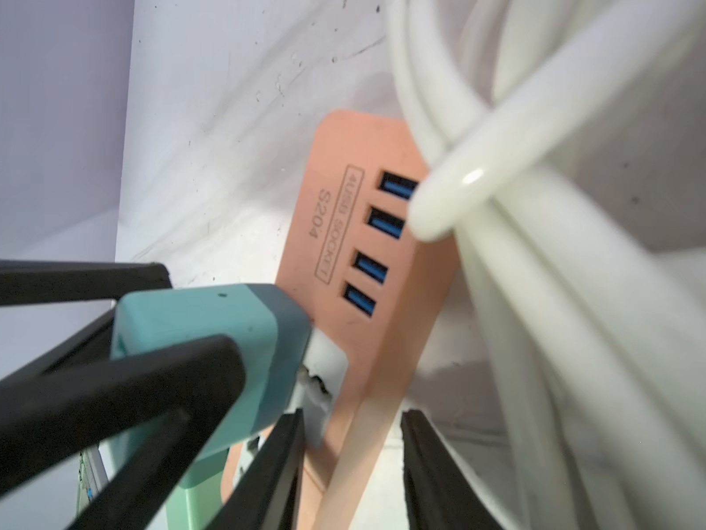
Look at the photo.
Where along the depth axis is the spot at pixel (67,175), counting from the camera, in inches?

About 15.0in

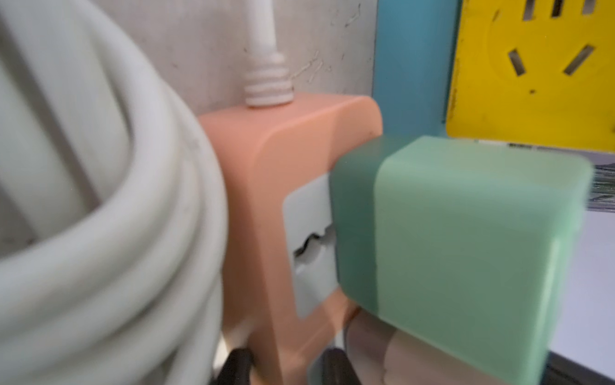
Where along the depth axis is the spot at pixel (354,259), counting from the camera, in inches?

About 3.2in

